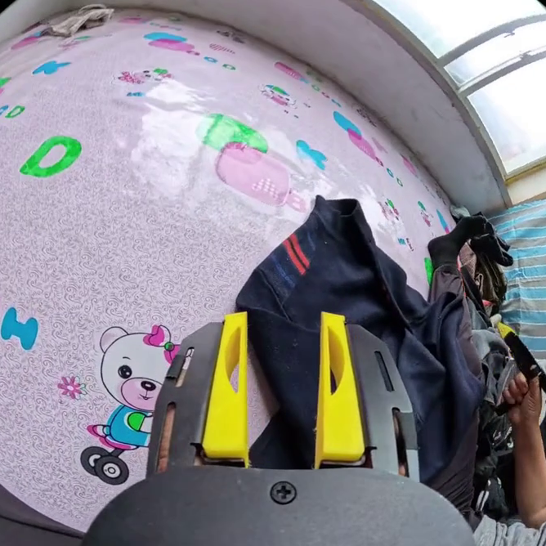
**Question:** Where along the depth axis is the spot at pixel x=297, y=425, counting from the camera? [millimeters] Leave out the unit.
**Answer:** 238

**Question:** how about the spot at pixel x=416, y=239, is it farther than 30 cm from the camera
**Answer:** Yes

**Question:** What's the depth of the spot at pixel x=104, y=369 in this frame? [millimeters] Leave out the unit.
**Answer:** 177

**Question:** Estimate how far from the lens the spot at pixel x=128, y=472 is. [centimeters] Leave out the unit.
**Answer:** 14

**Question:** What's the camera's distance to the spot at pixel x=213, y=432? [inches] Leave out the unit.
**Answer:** 2

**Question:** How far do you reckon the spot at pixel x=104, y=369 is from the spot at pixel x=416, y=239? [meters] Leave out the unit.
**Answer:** 0.83

